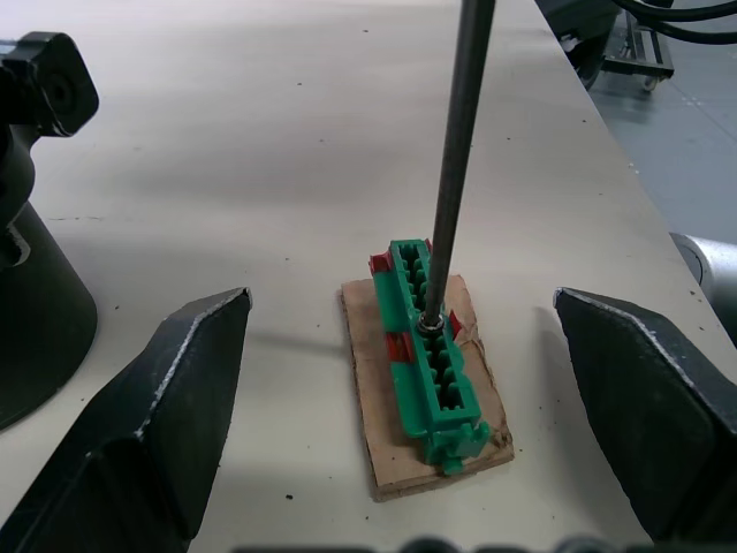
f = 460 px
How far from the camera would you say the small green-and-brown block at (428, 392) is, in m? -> Approx. 0.080m
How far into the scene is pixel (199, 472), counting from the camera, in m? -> Approx. 0.075m
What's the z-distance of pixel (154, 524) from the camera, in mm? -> Approx. 63mm
